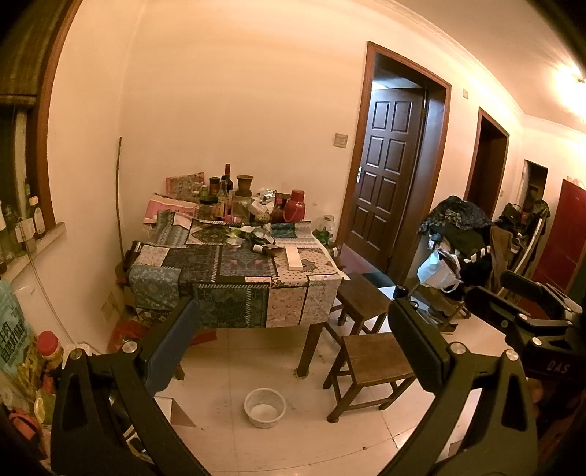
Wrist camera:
Which is nearer to us in this shot, the point at 414,244 or the table at 234,289? If it isn't there, say unknown.
Answer: The table at 234,289
Give me the range from the camera to the point at 129,108. Roughly is fine. Don't use digits.
Answer: Eighty-three centimetres
Where in the image can you see a small white basket? If it isn't there, say unknown.
Answer: 264,407
